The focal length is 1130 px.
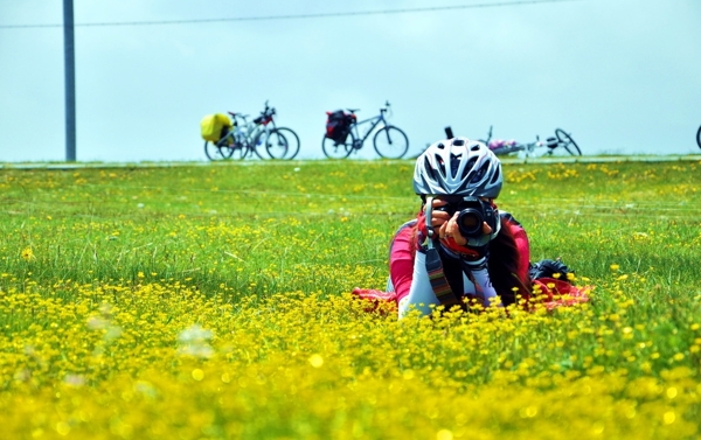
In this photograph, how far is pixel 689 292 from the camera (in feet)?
24.2

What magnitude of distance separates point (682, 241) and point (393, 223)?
4490 mm

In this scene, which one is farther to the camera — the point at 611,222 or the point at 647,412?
the point at 611,222

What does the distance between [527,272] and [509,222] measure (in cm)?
35

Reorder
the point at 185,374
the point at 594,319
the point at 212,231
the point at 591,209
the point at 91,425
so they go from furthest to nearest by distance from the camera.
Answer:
1. the point at 591,209
2. the point at 212,231
3. the point at 594,319
4. the point at 185,374
5. the point at 91,425

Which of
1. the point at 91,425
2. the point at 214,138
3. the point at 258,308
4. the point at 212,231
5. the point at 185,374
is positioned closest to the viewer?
the point at 91,425

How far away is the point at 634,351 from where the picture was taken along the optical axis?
195 inches

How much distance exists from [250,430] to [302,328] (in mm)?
3285

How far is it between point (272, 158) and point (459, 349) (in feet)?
95.0

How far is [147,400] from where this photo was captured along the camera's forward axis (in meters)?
4.09

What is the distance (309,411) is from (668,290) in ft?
14.0

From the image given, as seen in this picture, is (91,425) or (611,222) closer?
(91,425)

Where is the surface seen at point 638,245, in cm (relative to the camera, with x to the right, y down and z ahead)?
(302, 27, 1189)

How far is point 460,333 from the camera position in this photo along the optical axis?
6.02m

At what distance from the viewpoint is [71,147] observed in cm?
3822

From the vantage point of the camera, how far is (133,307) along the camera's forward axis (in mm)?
7969

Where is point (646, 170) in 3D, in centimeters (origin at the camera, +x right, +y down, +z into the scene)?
(672, -111, 2570)

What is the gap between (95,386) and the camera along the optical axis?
506 cm

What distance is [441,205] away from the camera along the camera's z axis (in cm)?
649

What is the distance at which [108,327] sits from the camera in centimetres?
618

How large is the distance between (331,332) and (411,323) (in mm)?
555

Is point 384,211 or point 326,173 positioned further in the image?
point 326,173

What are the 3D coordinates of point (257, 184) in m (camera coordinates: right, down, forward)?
(-2.18, -0.82, 26.62)
